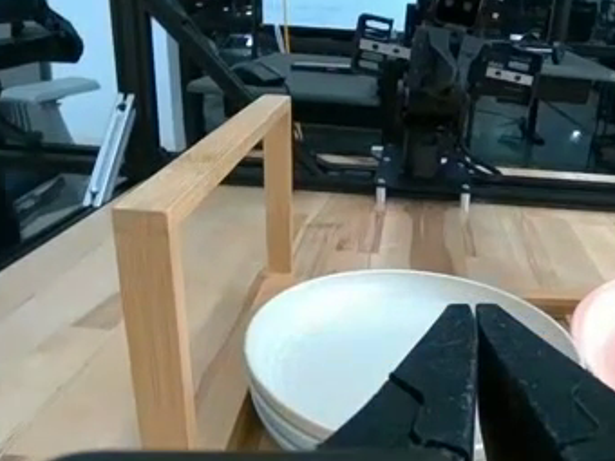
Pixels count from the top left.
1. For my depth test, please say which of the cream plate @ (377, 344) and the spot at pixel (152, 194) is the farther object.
The cream plate @ (377, 344)
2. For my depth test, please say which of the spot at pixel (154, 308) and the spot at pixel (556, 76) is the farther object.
The spot at pixel (556, 76)
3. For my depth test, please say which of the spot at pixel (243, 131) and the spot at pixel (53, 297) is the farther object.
The spot at pixel (53, 297)
